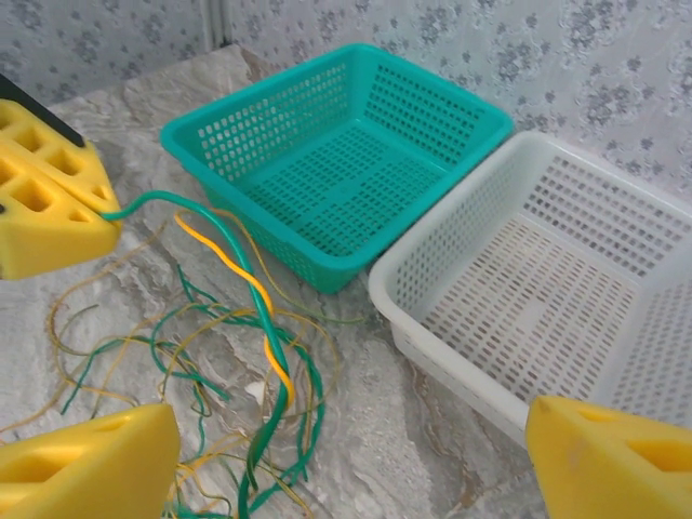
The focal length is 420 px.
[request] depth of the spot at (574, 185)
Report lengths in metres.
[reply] Maybe 0.507 metres.
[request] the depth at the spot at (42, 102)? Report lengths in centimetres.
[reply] Around 64.7 centimetres.
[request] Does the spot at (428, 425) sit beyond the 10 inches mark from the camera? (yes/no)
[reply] Yes.
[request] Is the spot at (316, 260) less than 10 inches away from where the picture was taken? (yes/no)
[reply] No.
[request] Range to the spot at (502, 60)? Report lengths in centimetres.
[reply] Roughly 50.5 centimetres.
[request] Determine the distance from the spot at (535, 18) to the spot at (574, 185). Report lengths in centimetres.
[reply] Just about 19.4 centimetres.
